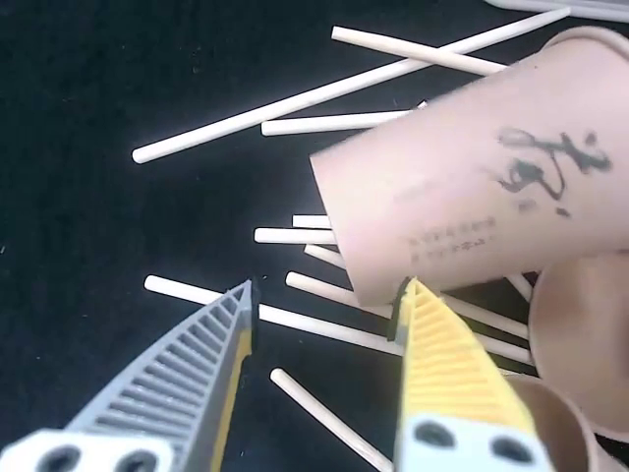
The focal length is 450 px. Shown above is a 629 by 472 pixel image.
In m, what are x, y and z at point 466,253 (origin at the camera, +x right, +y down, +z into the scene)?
(0.049, 0.007, 0.134)

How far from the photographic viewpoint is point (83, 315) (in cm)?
17.9

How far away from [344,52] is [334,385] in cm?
14.0

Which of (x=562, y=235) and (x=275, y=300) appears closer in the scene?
(x=562, y=235)

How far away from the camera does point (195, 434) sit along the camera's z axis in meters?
0.08

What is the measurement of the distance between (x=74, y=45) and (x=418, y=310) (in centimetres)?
17.4

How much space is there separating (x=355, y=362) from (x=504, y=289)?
0.227 ft

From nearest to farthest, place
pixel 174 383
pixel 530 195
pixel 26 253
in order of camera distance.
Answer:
pixel 174 383 < pixel 530 195 < pixel 26 253

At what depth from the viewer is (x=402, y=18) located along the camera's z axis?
0.640 ft

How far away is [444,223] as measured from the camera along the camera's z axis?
0.427 feet

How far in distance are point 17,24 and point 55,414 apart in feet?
0.53

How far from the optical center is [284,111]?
0.19m

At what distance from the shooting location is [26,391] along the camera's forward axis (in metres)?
0.18

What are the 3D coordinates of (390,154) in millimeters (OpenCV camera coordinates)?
(26, -22, 134)

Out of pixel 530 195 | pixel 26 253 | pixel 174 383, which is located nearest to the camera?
pixel 174 383

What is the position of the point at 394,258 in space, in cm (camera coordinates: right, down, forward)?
(2.8, 0.9, 13.8)

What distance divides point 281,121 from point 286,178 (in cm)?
2.4

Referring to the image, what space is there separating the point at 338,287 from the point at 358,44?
0.340ft

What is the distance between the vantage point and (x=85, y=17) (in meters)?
0.19

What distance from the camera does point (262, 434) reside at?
179mm

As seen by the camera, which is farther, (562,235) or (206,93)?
(206,93)

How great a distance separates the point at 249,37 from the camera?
0.627 feet
